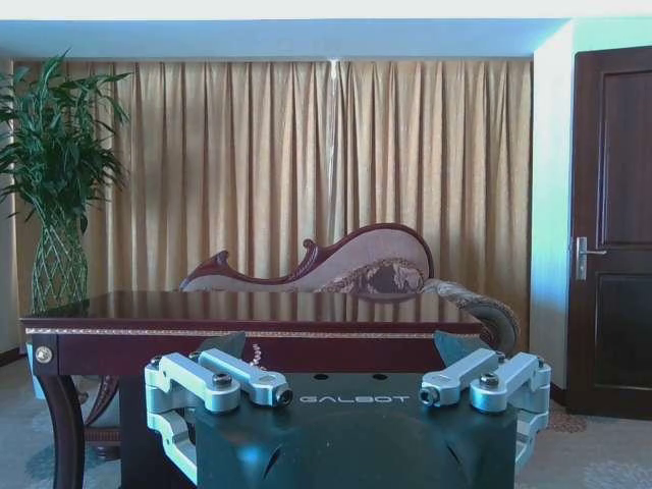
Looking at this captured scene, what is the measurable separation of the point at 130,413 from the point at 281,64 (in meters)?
2.666

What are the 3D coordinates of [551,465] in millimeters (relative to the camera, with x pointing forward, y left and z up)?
(1746, -1015, -967)

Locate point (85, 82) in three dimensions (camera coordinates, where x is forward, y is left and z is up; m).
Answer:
(2.476, 1.487, 1.034)

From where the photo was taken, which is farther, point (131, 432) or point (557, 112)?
point (557, 112)

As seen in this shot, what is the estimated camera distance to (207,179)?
316.0cm

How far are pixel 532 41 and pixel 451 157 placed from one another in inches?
36.14

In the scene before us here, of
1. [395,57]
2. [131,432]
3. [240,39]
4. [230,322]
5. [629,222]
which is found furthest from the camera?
[395,57]

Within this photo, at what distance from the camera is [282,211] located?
3.139m

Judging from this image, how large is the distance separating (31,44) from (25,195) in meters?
1.082

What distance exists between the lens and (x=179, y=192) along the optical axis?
124.49 inches

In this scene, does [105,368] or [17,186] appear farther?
[17,186]

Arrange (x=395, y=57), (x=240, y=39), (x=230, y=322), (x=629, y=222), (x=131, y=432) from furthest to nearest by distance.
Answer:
1. (x=395, y=57)
2. (x=240, y=39)
3. (x=629, y=222)
4. (x=131, y=432)
5. (x=230, y=322)

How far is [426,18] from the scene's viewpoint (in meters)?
2.295

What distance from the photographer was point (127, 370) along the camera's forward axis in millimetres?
1016

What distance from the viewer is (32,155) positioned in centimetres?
232.9

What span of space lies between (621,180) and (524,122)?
115.1 centimetres

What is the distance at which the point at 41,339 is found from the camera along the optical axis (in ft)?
3.398

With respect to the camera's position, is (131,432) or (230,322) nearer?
(230,322)

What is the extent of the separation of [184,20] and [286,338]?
2.165 m

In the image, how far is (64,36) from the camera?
100.15 inches

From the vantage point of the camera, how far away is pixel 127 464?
144.0cm

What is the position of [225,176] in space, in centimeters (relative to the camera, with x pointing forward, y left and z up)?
(315.3, 76.2, 55.4)

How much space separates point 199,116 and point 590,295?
2.936 meters
